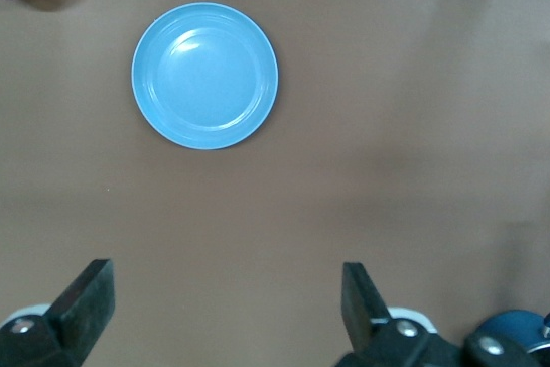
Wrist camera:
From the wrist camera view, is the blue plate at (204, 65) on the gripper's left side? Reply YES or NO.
YES.
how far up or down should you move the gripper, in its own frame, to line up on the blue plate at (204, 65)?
Up: 105 millimeters.
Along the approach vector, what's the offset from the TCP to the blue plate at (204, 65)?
399 millimeters.
